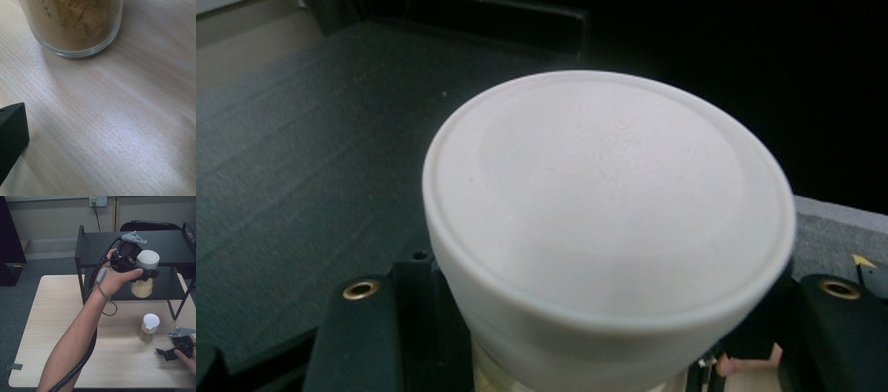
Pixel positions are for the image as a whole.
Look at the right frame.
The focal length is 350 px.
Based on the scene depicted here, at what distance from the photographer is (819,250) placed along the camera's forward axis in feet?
4.285

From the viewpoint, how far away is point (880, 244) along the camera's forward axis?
133.1 centimetres

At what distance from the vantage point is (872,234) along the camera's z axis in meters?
1.362

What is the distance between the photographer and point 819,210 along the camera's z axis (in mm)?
1448

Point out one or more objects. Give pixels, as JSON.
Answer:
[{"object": "white lid", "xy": [609, 210]}]

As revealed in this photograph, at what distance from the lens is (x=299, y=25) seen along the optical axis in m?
1.439

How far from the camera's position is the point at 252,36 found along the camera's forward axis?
1.313 m

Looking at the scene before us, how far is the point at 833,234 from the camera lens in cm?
135.9

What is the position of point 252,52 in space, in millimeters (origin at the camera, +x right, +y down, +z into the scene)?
(-1087, -537, 1323)

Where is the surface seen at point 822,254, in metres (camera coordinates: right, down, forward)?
(1.041, 0.217, 1.295)

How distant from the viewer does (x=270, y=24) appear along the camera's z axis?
135.3cm

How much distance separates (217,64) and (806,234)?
2264 mm
